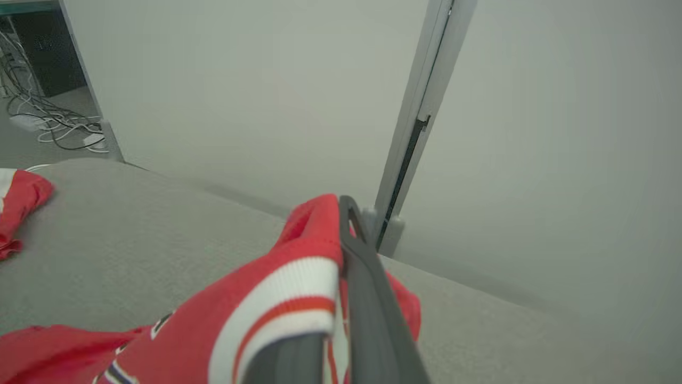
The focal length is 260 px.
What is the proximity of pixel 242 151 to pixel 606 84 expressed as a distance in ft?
2.457

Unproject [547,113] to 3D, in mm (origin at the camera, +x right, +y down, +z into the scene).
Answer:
(346, -125, 424)

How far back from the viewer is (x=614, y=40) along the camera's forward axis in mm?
351

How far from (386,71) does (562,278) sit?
0.580 m

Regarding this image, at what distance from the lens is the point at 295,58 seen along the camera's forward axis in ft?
1.746

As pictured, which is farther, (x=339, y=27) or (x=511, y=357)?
(x=339, y=27)

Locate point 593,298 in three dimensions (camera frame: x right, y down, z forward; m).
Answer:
(0.559, 0.241, 0.545)

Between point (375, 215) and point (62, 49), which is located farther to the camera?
point (62, 49)

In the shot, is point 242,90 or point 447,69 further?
point 242,90

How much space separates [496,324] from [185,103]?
832mm

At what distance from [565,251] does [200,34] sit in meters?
0.920

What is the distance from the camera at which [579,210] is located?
1.558ft

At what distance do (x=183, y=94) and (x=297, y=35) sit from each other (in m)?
0.379

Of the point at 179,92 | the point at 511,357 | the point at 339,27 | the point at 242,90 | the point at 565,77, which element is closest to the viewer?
the point at 511,357

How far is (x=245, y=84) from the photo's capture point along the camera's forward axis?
1.980ft

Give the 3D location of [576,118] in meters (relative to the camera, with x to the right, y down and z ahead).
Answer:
(0.387, -0.116, 0.412)

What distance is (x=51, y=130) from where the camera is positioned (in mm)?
1278

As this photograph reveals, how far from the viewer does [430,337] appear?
1.023 ft

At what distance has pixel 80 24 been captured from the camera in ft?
2.273

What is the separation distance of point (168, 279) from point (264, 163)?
16.57 inches

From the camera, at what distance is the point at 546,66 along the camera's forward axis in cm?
39.6

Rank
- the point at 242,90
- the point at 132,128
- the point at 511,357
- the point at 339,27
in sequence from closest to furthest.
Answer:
the point at 511,357 < the point at 339,27 < the point at 242,90 < the point at 132,128

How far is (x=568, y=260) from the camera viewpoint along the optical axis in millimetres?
527
